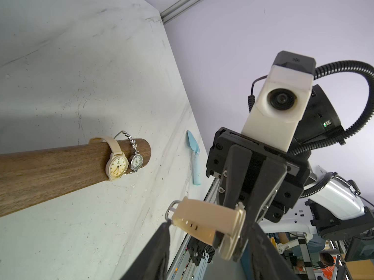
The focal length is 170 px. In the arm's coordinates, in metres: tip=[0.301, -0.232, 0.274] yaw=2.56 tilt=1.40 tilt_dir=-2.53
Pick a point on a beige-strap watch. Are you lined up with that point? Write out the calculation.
Beige-strap watch: pixel (207, 219)
Where the gripper would land if lowered vertically: (2, 256)
Offset right in the image ≈ 0.004 m
Offset up in the image ≈ 0.007 m
Image right, in the arm's axes = (cos(yaw), sin(yaw)) = (cos(2.56), sin(2.56)) = (-0.836, 0.549)
Image up, in the arm's axes = (-sin(yaw), cos(yaw)) = (-0.549, -0.836)
Move = offset right × image right + offset up × image up = 0.004 × (-0.836, 0.549) + 0.007 × (-0.549, -0.836) = (-0.007, -0.004) m
Target = tip + move = (0.301, -0.232) + (-0.007, -0.004) = (0.294, -0.236) m
Length of the move = √((-0.007)² + (-0.004)²) = 0.008 m
Lined up (within 0.02 m)? 0.008 < 0.02, so yes
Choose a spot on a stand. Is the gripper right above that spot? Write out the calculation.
Stand: pixel (43, 171)
Where the gripper would land if lowered vertically: (2, 256)
Offset right in the image ≈ -0.037 m (measured in the arm's xy plane; from this camera angle, the point appears right of the landing spot)
Offset up in the image ≈ 0.060 m
Image right, in the arm's axes = (cos(yaw), sin(yaw)) = (cos(2.56), sin(2.56)) = (-0.836, 0.549)
Image up, in the arm's axes = (-sin(yaw), cos(yaw)) = (-0.549, -0.836)
Move = offset right × image right + offset up × image up = -0.037 × (-0.836, 0.549) + 0.060 × (-0.549, -0.836) = (-0.002, -0.070) m
Target = tip + move = (0.301, -0.232) + (-0.002, -0.070) = (0.299, -0.302) m
Length of the move = √((-0.002)² + (-0.070)²) = 0.070 m
Lined up (within 0.02 m)? 0.070 ≥ 0.02, so no
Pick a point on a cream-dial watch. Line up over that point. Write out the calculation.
Cream-dial watch: pixel (116, 168)
Where the gripper would land if lowered vertically: (2, 256)
Offset right in the image ≈ 0.032 m
Offset up in the image ≈ 0.097 m
Image right, in the arm's axes = (cos(yaw), sin(yaw)) = (cos(2.56), sin(2.56)) = (-0.836, 0.549)
Image up, in the arm's axes = (-sin(yaw), cos(yaw)) = (-0.549, -0.836)
Move = offset right × image right + offset up × image up = 0.032 × (-0.836, 0.549) + 0.097 × (-0.549, -0.836) = (-0.080, -0.064) m
Target = tip + move = (0.301, -0.232) + (-0.080, -0.064) = (0.221, -0.296) m
Length of the move = √((-0.080)² + (-0.064)²) = 0.102 m
Lined up before the move (within 0.02 m)? 0.102 ≥ 0.02, so no
